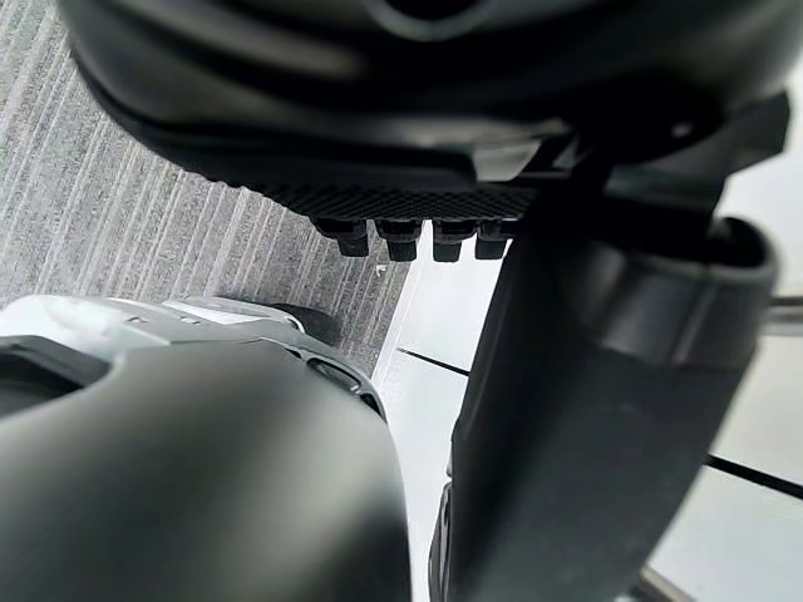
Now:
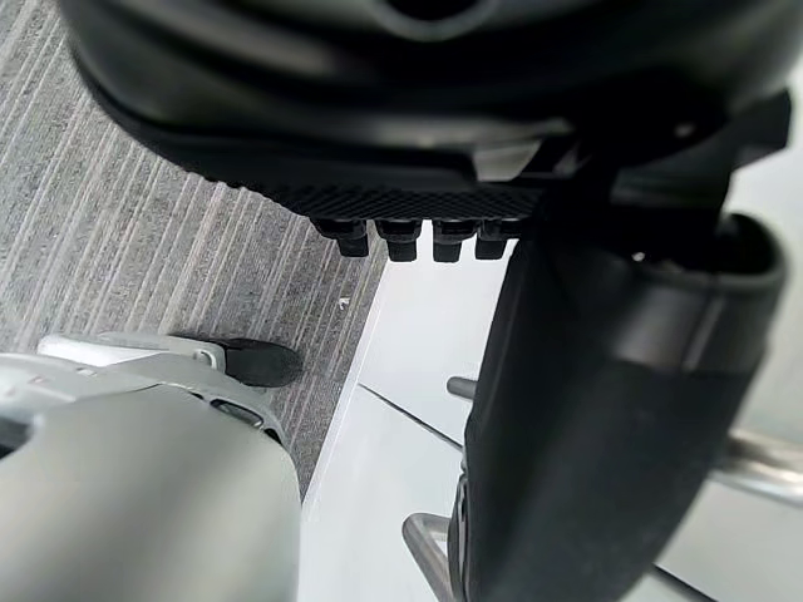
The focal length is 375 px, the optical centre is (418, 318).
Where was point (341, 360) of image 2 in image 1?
[378, 327]
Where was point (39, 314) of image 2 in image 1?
[92, 275]
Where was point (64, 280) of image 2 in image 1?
[114, 242]
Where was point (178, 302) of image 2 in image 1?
[222, 266]
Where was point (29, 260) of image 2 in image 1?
[81, 222]
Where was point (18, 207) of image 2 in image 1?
[68, 171]
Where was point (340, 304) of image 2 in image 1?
[377, 270]
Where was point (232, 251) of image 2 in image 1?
[272, 216]
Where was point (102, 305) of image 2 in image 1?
[150, 268]
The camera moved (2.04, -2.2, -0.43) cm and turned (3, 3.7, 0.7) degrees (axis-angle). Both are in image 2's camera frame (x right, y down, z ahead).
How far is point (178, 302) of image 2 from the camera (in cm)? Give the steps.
In image 1: (222, 266)
Lens distortion: small
Without the rotation = (222, 266) rotated by (-3, -3.7, -0.7) degrees = (191, 287)
Shift in y = 287 - 302 = -15 px
Pixels from centre = 287 - 318 = -31 px
Depth = (focal length · move down - pixels from centre · move ahead) / shift = (375 · (-2.2) - (-31) · (-0.43)) / (-15) = (-825 - 13.33) / (-15) = -838.33 / (-15) = 55.9 cm
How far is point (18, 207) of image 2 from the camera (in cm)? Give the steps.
In image 1: (68, 171)
Lens distortion: small
Without the rotation = (68, 171) rotated by (-3, -3.7, -0.7) degrees = (26, 189)
Shift in y = 189 - 207 = -18 px
Pixels from centre = 189 - 318 = -129 px
Depth = (focal length · move down - pixels from centre · move ahead) / shift = (375 · (-2.2) - (-129) · (-0.43)) / (-18) = (-825 - 55.47) / (-18) = -880.47 / (-18) = 48.9 cm
